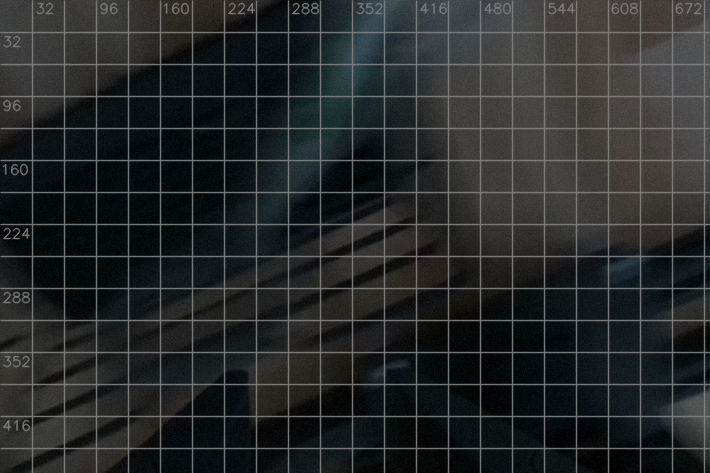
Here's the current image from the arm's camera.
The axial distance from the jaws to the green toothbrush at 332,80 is 6 inches.
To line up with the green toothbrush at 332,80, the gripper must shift right.
